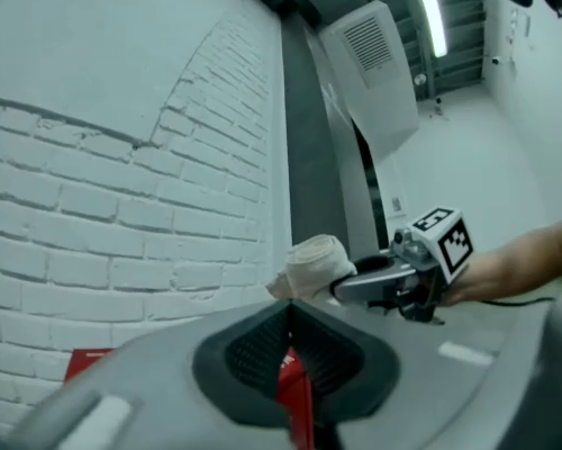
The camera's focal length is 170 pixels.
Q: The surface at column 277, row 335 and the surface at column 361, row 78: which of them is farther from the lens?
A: The surface at column 361, row 78 sits farther back.
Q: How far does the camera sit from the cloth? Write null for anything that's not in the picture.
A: Its depth is about 17.6 centimeters.
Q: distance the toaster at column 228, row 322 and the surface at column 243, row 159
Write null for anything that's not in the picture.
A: null
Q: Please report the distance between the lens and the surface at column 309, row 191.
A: Estimated at 54.8 centimeters.
